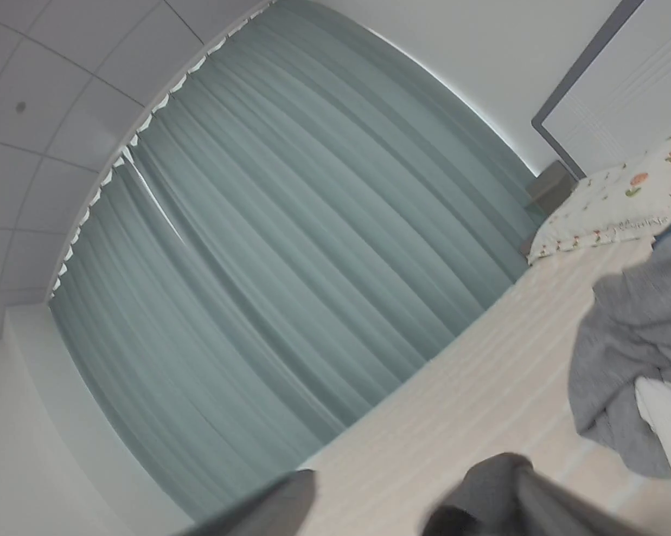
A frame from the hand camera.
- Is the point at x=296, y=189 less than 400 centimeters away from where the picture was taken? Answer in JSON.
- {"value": true}
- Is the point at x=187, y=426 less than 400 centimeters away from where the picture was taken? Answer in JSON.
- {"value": true}
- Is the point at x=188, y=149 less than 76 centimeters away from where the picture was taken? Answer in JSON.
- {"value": false}
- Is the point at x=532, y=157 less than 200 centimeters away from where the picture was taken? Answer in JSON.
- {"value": true}
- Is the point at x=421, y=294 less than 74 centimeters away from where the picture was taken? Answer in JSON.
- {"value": false}
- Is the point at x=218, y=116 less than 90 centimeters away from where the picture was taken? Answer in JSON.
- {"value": false}
